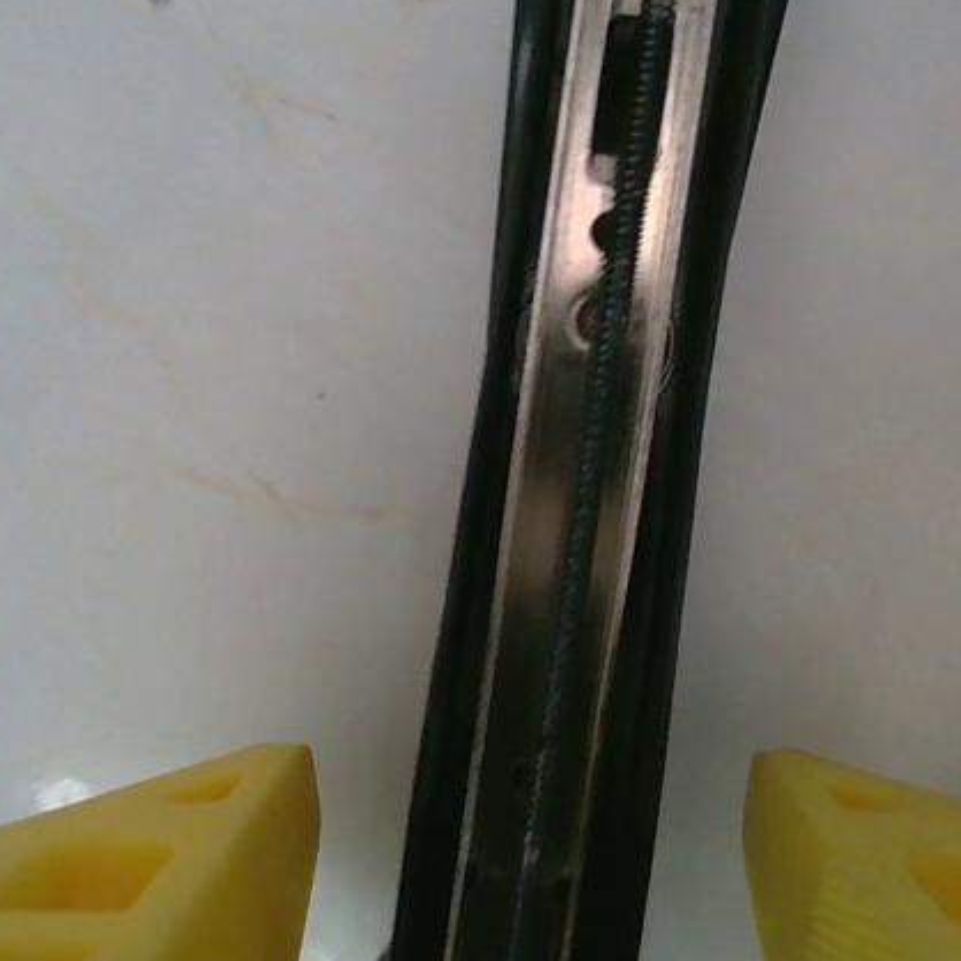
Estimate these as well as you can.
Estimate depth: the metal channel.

8.4 cm

